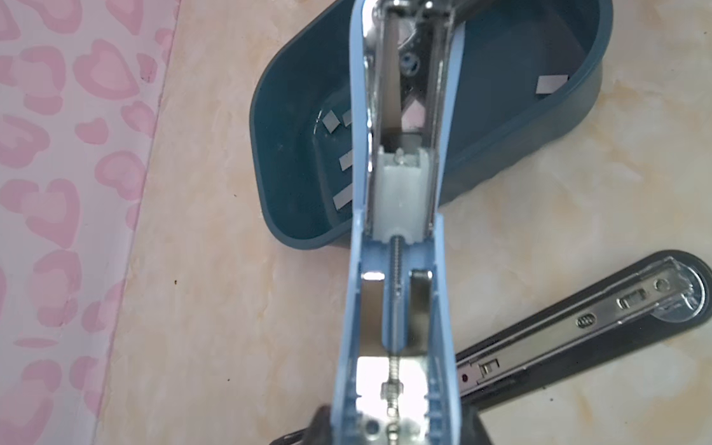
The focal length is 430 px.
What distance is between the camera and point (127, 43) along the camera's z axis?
23.09 inches

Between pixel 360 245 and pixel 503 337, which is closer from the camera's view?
pixel 360 245

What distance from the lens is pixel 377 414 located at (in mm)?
87

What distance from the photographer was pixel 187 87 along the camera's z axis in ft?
1.794

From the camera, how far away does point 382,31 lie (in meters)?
0.095

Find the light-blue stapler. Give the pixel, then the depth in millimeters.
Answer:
[397,269], 99 millimeters

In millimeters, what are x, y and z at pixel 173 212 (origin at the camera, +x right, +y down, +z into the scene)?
(-200, -12, 494)

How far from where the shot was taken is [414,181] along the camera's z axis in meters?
0.096

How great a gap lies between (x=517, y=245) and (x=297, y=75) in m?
0.217

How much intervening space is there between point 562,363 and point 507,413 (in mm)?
44

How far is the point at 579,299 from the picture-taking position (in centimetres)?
21.2

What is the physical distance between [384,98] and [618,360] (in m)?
0.200

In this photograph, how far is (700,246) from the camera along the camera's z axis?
205 millimetres

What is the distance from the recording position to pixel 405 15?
93 millimetres

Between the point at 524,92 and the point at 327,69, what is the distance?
6.47 inches

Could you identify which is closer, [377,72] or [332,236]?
[377,72]

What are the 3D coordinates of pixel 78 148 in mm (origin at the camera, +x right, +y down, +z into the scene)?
(-323, -84, 528)

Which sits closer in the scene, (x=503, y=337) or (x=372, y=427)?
(x=372, y=427)
